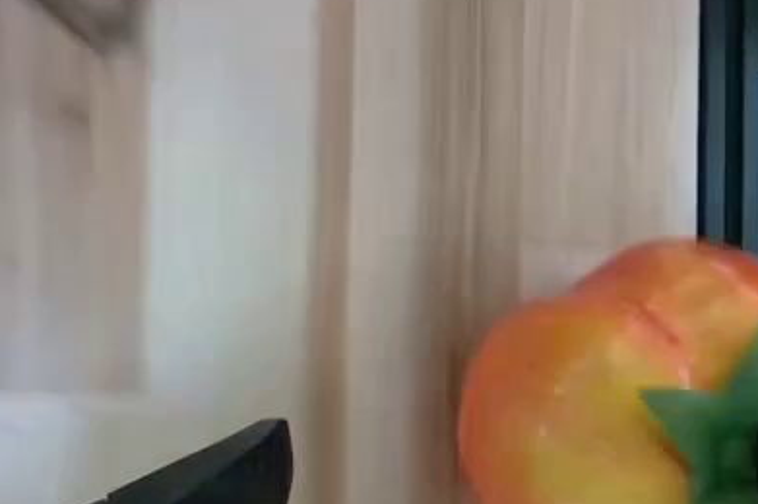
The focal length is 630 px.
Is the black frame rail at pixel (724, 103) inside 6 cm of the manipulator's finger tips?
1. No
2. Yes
1. No
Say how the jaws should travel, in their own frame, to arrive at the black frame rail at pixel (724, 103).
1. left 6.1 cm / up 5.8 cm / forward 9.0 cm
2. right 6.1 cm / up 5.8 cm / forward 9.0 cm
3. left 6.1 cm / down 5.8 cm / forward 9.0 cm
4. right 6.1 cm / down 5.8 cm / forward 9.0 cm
2. right 6.1 cm / up 5.8 cm / forward 9.0 cm
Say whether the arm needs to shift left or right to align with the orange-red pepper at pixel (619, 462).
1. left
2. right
2. right
